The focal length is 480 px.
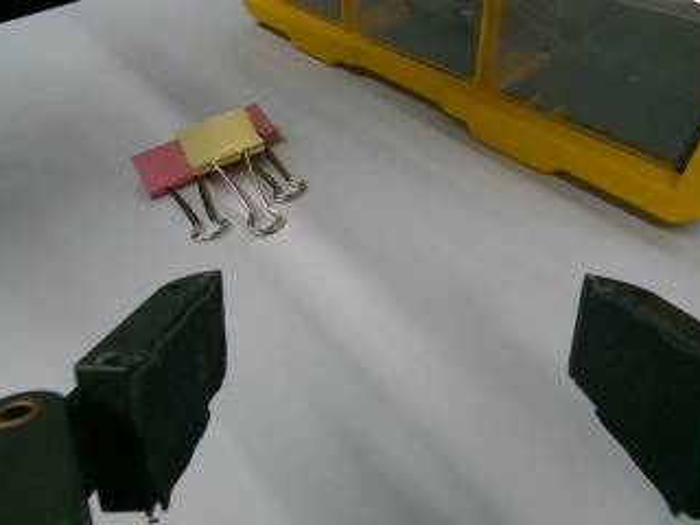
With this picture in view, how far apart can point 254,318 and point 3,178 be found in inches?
8.71

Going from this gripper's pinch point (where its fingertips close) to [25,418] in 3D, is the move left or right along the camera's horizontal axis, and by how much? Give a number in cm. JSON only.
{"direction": "left", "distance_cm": 5.1}

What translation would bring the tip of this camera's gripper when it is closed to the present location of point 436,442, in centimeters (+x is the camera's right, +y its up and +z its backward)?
(2.2, -5.8, -5.7)

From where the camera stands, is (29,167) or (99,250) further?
(29,167)

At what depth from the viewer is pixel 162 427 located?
0.232 feet

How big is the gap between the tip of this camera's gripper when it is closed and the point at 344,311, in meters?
0.101

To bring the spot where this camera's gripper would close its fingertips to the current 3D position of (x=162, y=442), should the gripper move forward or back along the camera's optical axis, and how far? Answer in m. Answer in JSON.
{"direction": "back", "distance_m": 0.042}

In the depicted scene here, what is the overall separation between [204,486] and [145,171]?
0.593 feet

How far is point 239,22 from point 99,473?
45.3cm

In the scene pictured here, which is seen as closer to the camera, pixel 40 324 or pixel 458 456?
pixel 458 456

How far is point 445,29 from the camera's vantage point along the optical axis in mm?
277

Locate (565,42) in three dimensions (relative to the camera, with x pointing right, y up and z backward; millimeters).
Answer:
(103, 105, -225)

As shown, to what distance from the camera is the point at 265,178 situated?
0.907 ft

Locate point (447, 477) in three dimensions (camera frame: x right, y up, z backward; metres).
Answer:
(0.033, -0.073, -0.161)

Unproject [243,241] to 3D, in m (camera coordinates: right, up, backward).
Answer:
(-0.055, 0.011, -0.248)

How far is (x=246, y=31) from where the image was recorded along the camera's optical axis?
0.424m

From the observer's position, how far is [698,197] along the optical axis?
203 mm

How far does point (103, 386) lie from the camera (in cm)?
6.4

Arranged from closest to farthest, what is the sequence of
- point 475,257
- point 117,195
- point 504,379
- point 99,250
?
point 504,379
point 475,257
point 99,250
point 117,195

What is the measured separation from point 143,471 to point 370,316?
147mm

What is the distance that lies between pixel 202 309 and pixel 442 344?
0.129 m

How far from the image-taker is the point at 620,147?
22.9 centimetres

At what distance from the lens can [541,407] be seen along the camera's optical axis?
0.568ft

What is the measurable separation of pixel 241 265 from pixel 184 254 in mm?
34

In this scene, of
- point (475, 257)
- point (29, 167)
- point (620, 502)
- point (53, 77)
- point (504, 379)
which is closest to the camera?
point (620, 502)

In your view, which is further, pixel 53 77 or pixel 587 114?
pixel 53 77

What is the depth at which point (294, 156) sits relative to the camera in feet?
0.959
